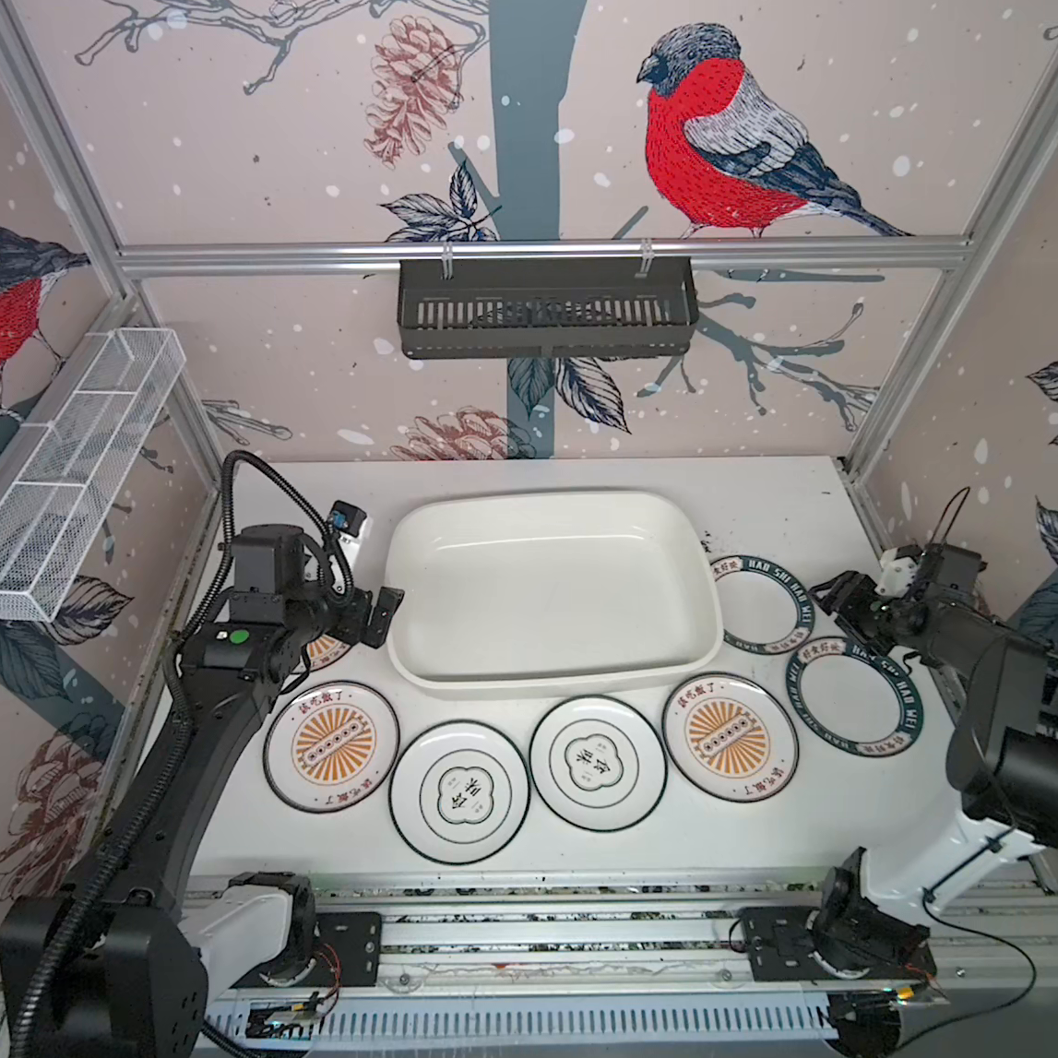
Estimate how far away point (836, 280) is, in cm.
99.8
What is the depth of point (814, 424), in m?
1.211
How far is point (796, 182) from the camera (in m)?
0.899
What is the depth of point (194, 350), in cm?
107.5
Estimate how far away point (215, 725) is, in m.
0.504
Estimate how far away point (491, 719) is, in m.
0.915
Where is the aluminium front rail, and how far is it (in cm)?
(622, 937), 76.5 cm
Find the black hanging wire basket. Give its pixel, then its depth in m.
(447, 308), 0.954 m
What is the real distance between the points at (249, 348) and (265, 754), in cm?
62.9
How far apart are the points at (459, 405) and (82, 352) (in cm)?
56.9
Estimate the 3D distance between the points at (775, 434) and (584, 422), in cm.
34.7
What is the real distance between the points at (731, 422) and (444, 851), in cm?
85.8
